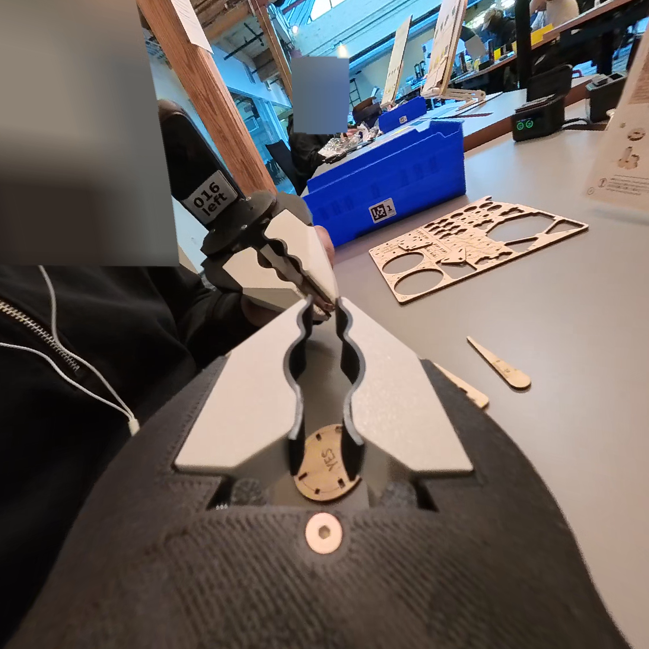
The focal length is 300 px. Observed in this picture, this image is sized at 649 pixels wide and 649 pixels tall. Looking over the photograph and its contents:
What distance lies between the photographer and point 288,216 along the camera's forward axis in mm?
212

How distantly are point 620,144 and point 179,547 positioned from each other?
0.406 m

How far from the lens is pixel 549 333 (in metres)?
0.206

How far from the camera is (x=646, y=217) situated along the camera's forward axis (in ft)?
0.848

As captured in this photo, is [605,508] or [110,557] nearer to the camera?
[110,557]

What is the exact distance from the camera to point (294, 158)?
6.885 ft

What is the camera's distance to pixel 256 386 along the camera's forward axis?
0.274ft

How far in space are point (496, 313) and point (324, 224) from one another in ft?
1.161

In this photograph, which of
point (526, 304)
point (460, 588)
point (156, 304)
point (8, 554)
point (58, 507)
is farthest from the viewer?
point (156, 304)

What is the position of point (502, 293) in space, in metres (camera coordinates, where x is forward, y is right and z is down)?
(0.259, 0.154, -0.027)

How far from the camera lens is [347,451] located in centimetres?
7.6

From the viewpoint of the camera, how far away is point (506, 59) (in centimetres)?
322.4

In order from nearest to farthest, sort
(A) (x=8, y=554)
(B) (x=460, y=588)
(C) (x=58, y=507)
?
(B) (x=460, y=588), (A) (x=8, y=554), (C) (x=58, y=507)

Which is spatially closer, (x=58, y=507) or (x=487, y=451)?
(x=487, y=451)

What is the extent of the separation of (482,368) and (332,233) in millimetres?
391

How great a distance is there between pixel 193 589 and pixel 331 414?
0.630 ft

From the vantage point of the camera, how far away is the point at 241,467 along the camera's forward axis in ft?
0.209

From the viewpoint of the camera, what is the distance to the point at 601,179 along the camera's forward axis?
282 millimetres

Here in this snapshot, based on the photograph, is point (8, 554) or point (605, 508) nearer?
point (605, 508)

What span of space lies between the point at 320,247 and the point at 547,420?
0.160 metres

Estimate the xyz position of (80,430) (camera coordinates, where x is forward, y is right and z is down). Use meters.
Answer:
(0.217, -0.176, 0.077)

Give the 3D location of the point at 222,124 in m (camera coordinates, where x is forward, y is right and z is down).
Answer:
(1.697, -0.572, -1.125)

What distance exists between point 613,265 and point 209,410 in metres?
0.303
